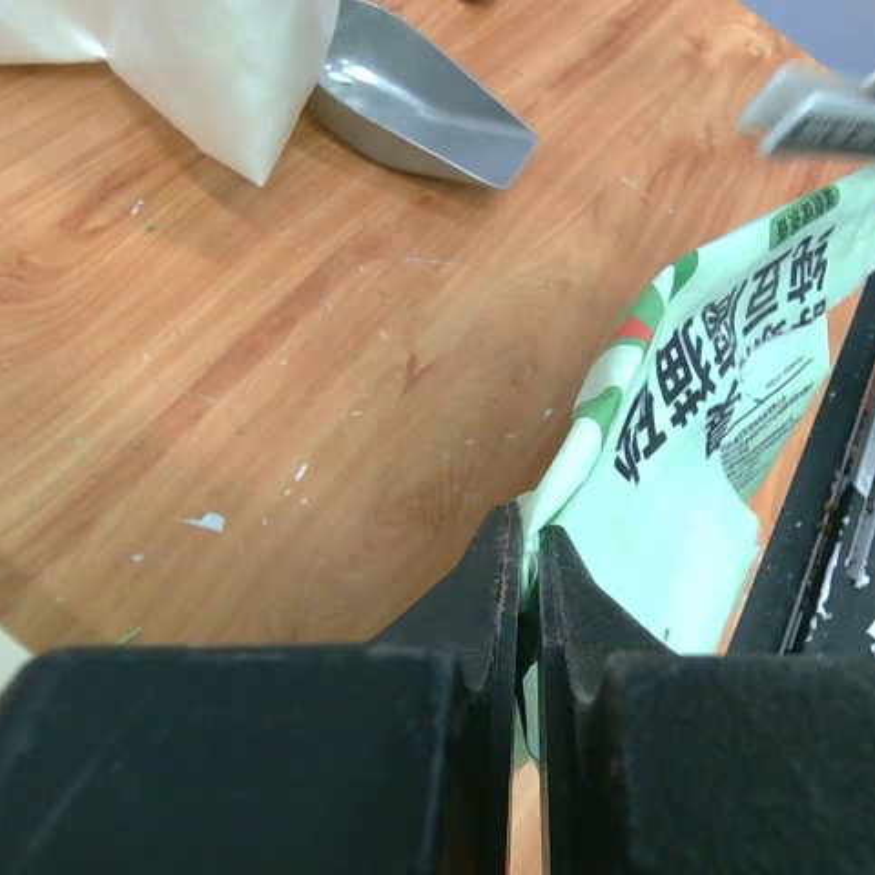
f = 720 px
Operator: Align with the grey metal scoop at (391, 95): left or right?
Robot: Left, as far as I can tell.
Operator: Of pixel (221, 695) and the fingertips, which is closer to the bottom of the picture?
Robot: Pixel (221, 695) is nearer the bottom of the picture than the fingertips.
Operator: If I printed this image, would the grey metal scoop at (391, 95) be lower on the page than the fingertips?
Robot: No.
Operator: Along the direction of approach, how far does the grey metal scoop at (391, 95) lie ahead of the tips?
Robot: 335 mm more.
